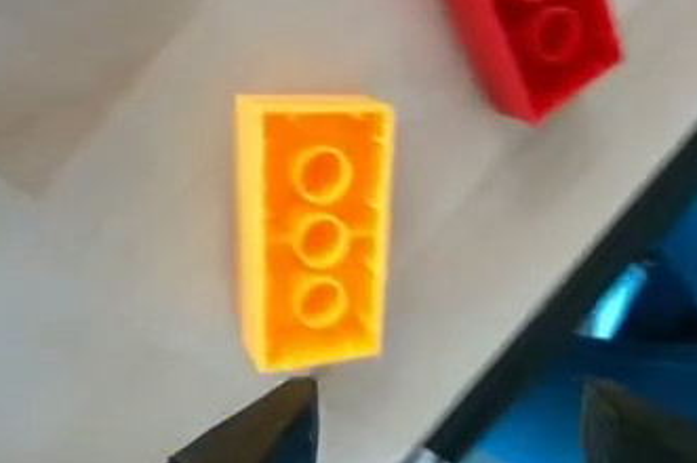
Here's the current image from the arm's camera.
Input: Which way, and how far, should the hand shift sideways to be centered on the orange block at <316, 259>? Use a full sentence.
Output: To be in line with the orange block at <316, 259>, the fingertips should slide 3.0 cm left.
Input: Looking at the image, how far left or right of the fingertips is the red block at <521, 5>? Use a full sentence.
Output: The left/right displacement of the red block at <521, 5> relative to the tool tip is 2.0 cm right.
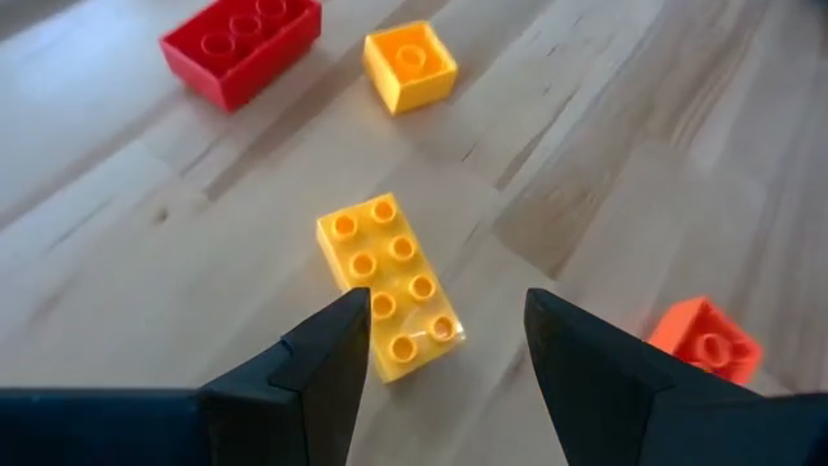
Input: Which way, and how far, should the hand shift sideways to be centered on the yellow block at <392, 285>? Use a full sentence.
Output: To be in line with the yellow block at <392, 285>, the fingertips should slide 1.9 cm left.
